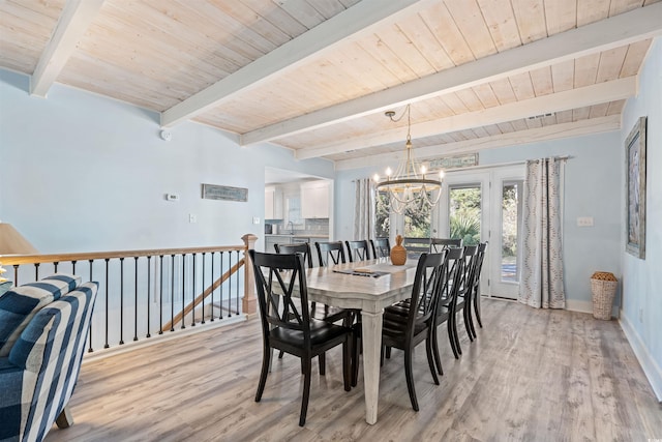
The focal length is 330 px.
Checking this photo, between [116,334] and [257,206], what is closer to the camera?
[116,334]

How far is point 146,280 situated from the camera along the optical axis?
4.12m

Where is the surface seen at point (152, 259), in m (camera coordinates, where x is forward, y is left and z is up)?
(4.16, 2.27, -0.49)

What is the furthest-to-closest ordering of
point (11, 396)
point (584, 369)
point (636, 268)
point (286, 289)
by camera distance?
point (636, 268), point (584, 369), point (286, 289), point (11, 396)

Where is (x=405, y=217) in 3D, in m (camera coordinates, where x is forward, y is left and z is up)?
(6.14, -1.41, 0.06)

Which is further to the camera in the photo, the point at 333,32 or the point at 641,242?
the point at 641,242

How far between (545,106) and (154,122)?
4563 millimetres

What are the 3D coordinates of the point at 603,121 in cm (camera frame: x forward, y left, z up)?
(425, -355, 129)

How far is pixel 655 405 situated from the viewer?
211 cm

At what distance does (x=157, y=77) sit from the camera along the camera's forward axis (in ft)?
10.4

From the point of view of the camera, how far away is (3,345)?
1.29m

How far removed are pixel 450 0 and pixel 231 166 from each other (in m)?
3.77

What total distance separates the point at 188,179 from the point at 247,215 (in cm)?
108

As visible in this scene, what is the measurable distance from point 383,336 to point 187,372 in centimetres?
156

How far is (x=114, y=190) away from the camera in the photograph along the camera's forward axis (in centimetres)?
379

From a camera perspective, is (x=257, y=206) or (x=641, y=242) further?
(x=257, y=206)

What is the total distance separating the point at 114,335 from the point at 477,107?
5.09m

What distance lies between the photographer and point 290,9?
7.07 ft

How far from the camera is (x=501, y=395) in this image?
221 centimetres

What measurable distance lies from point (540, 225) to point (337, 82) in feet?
11.6

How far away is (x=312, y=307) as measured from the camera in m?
3.38

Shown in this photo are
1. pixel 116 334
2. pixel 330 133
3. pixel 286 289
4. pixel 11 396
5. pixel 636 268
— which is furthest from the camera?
pixel 330 133

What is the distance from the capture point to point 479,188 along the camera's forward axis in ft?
17.7
